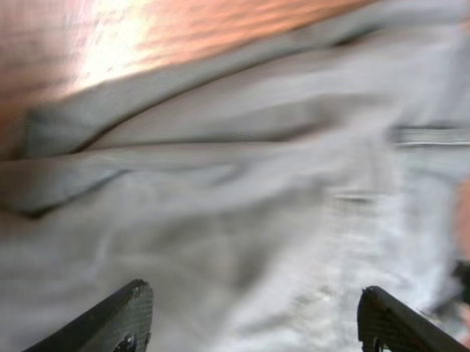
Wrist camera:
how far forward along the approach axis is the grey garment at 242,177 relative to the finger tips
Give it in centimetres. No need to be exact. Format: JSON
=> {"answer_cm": 7}
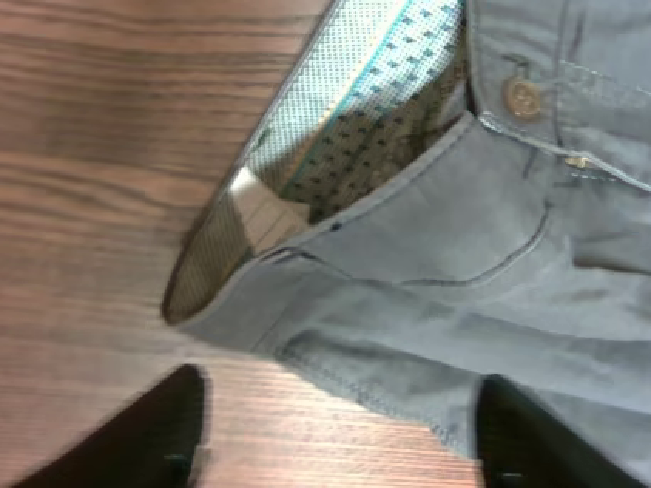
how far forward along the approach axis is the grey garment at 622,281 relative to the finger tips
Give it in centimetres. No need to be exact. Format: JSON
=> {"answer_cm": 9}
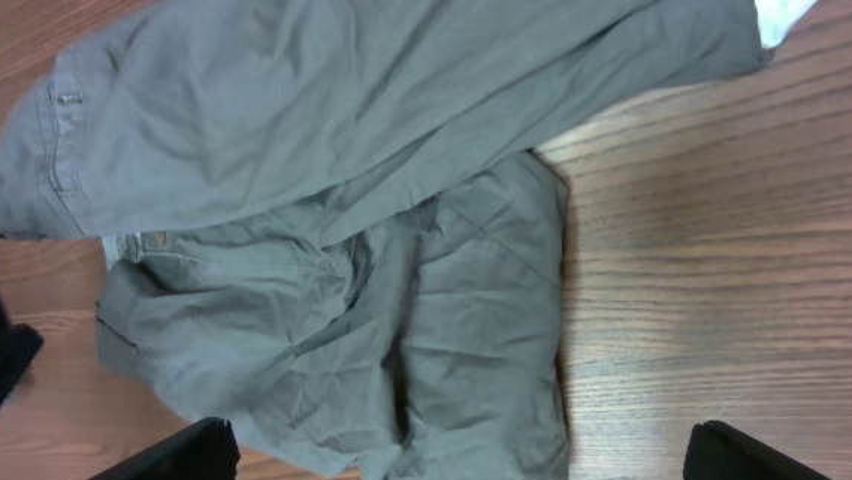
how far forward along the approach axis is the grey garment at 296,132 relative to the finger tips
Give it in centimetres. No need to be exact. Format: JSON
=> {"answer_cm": 23}
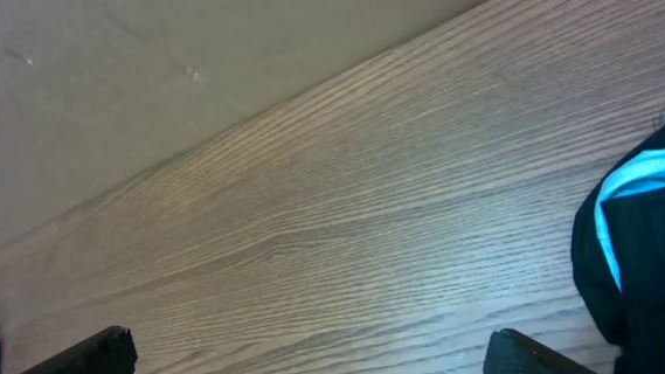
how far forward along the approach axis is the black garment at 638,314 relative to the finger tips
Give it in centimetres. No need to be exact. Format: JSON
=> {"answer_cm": 10}
